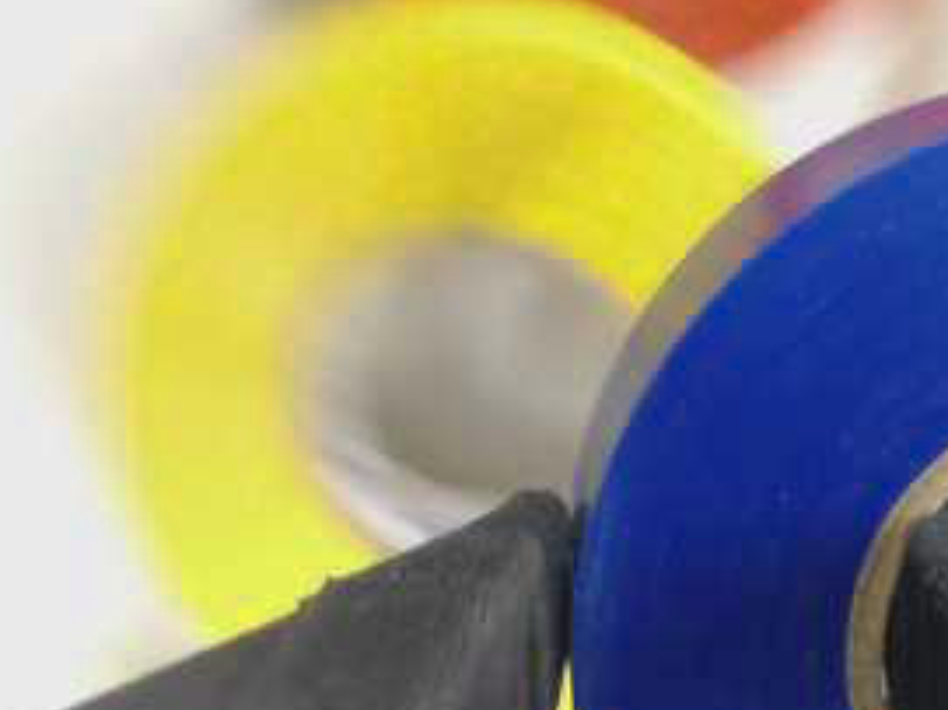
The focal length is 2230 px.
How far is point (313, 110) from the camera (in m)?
0.207
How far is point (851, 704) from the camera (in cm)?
14.0
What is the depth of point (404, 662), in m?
0.110
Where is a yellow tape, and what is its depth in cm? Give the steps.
Position in the image: (432, 106)
Edge pixels: (130, 485), (618, 18)
Size in pixels = √((618 - 130)² + (485 - 18)²) = 675 px
Physical size ≈ 6.5 cm
Depth = focal length × physical size / size in pixels = 2230 × 6.5 / 675 = 21.5 cm
